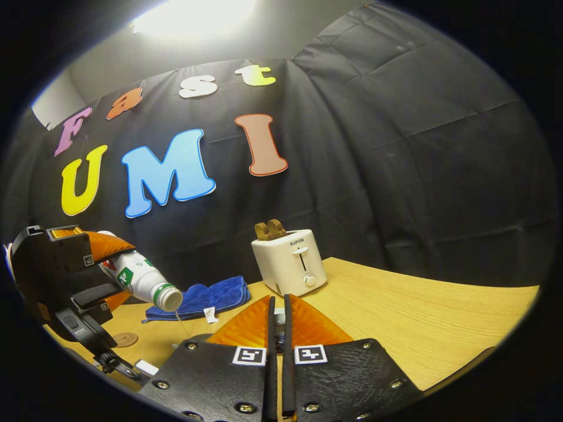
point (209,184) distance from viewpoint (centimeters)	64.7
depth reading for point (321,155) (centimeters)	76.2
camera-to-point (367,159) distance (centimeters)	59.3
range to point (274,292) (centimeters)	48.9
